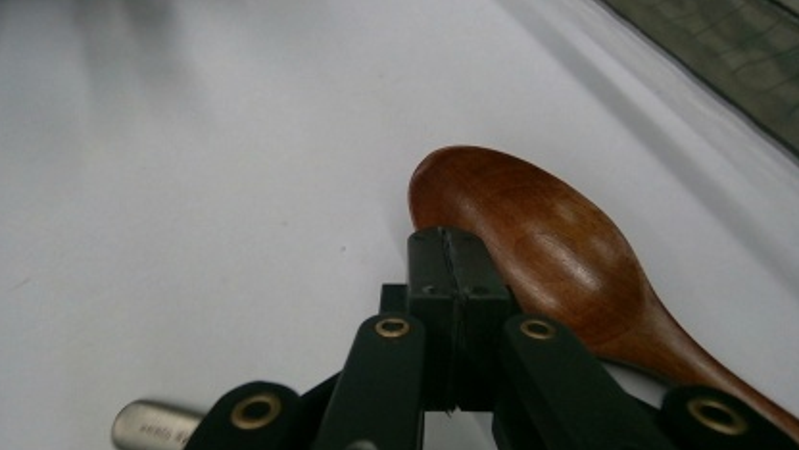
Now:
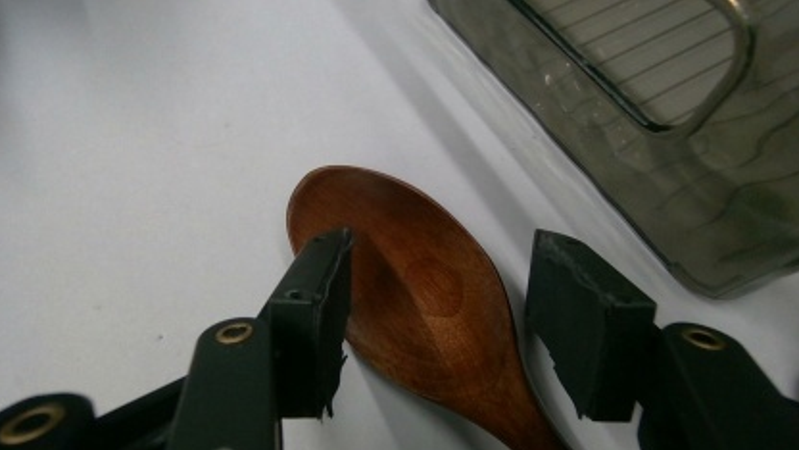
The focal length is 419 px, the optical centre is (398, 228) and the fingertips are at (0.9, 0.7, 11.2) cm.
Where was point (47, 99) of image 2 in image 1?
[216, 58]
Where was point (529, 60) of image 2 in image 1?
[676, 8]
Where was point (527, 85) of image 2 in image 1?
[670, 33]
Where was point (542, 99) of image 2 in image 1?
[687, 44]
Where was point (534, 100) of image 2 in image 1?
[677, 47]
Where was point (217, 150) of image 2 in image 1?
[375, 96]
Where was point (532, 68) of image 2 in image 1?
[681, 15]
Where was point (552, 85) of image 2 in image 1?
[703, 29]
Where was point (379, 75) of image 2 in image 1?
[518, 32]
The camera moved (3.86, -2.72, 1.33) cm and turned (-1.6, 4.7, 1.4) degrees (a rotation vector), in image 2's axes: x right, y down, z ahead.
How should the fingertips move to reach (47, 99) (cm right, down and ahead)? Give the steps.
Match in image 1: (216, 58)
Lens distortion: small
With the camera's turn undone = (216, 58) rotated by (1.6, -4.7, -1.4) degrees = (166, 42)
Shift in x = 166 - 47 = 119 px
Pixels from centre = 166 - 398 = -232 px
Depth = (focal length × move right - pixels from centre × move ahead) / shift = (419 × 3.86 - (-232) × 1.33) / 119 = (1617.34 - (-308.56)) / 119 = 1925.9 / 119 = 16.2 cm
Right of the camera ≈ -13.8 cm
Down from the camera ≈ -5.1 cm
From the fingertips = (right, down, depth) - fingertips = (-13.8, -5.1, 16.2) - (0.9, 0.7, 11.2) = (-14.7, -5.8, 5.0) cm
Between the fingers? no
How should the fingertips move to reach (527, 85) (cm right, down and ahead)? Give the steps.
Match in image 1: (670, 33)
Lens distortion: small
With the camera's turn undone = (670, 33) rotated by (1.6, -4.7, -1.4) degrees = (622, 22)
Shift in x = 622 - 527 = 95 px
Pixels from centre = 622 - 398 = 224 px
Depth = (focal length × move right - pixels from centre × move ahead) / shift = (419 × 3.86 - 224 × 1.33) / 95 = (1617.34 - 297.92) / 95 = 1319.42 / 95 = 13.9 cm
Right of the camera = (x - centre x) × depth / focal length = (527 - 398) × 13.9 / 419 = 4.3 cm
Down from the camera = (y - centre y) × depth / focal length = (85 - 228) × 13.9 / 419 = -4.7 cm
From the fingertips = (right, down, depth) - fingertips = (4.3, -4.7, 13.9) - (0.9, 0.7, 11.2) = (3.4, -5.4, 2.7) cm
Between the fingers? no
